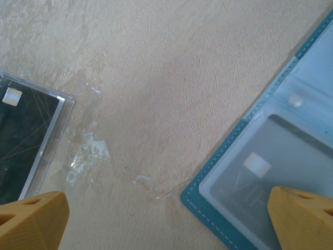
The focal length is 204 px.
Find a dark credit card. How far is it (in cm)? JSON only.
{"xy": [260, 172], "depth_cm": 10.1}
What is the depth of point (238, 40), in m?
0.125
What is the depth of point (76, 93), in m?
0.162
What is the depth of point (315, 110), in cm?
9.8
